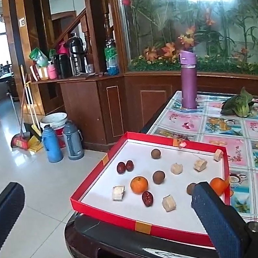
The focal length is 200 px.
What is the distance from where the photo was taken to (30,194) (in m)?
1.403

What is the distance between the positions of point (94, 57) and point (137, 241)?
1701 mm

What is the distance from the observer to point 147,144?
518mm

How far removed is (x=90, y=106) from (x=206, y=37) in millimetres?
1172

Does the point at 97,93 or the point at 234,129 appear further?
the point at 97,93

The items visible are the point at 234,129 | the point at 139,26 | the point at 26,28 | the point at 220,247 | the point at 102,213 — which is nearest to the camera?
the point at 220,247

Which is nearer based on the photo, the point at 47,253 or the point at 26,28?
the point at 47,253

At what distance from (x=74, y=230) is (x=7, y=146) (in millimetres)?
2393

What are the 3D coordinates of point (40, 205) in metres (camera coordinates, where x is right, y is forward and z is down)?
(-0.649, 1.305, 0.576)

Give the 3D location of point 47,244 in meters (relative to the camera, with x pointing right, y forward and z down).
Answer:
(-0.472, 0.988, 0.706)

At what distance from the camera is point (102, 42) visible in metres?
1.714

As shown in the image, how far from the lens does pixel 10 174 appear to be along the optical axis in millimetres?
1657

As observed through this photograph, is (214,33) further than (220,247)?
Yes

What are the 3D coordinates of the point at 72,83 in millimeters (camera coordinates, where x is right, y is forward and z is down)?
(-508, 1726, -412)

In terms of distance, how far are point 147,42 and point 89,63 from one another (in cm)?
60.9

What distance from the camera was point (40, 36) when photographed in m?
1.923

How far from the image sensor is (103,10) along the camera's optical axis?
166.4cm

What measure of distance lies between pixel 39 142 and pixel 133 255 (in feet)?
7.115

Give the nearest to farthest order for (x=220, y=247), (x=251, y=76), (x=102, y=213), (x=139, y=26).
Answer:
(x=220, y=247) < (x=102, y=213) < (x=251, y=76) < (x=139, y=26)

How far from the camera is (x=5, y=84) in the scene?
12.902 ft

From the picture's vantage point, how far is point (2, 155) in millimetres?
1984

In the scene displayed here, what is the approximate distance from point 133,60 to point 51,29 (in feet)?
3.817

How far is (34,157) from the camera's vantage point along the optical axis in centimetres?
192.5
